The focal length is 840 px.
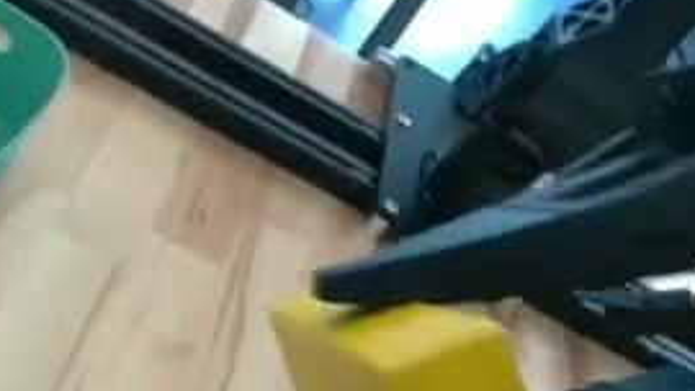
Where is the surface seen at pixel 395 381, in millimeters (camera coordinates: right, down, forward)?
(5, 20, 88)

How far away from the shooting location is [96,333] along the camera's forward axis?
0.373m

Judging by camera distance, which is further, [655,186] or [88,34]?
[88,34]

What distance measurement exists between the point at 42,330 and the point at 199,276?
96 mm

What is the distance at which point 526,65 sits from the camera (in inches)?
19.20

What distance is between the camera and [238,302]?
0.434 m

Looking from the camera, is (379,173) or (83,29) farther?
(379,173)

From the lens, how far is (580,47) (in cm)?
46.8

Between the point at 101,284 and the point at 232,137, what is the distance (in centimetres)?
16.3

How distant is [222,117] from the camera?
526 millimetres

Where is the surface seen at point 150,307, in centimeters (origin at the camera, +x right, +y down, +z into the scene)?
(-9.6, 5.5, 40.0)

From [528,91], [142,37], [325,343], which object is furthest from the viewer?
[142,37]

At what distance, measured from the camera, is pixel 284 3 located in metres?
2.428

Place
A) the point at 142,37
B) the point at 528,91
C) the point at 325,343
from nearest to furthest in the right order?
the point at 325,343, the point at 528,91, the point at 142,37

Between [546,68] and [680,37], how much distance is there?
0.069 meters

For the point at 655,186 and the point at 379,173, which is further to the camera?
the point at 379,173

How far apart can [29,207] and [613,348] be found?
0.410m

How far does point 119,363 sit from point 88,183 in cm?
11.2

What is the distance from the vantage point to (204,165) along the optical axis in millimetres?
498

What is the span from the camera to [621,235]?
0.110m

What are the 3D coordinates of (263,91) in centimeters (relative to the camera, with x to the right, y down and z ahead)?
(-5.7, -6.9, 56.8)

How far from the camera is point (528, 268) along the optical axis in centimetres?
11.0
